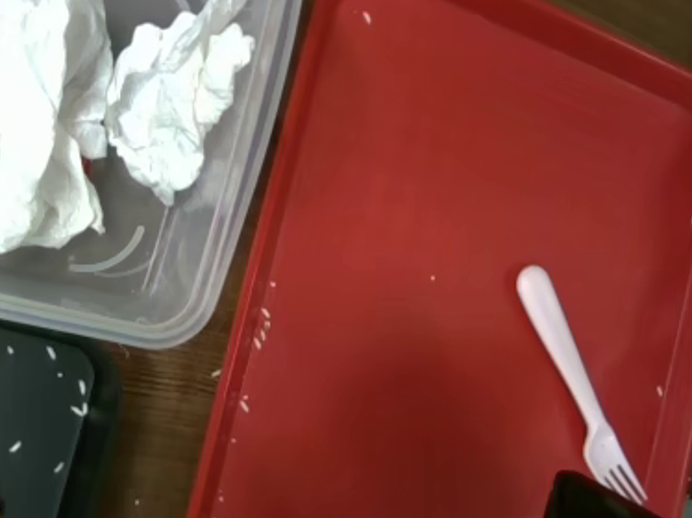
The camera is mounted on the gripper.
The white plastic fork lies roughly 33.7 cm from the fingertips.
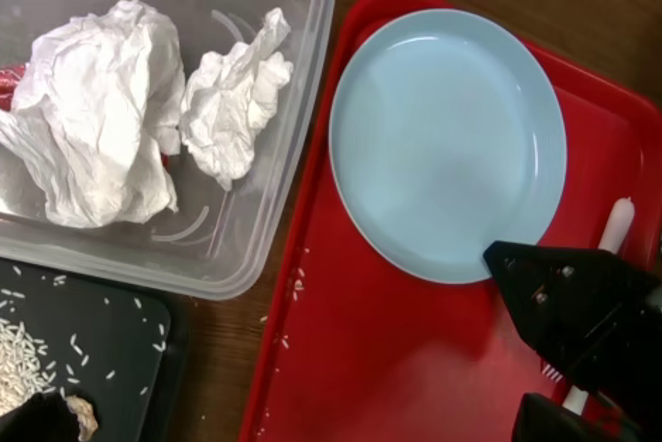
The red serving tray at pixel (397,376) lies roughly 24.2 cm from the fingertips.
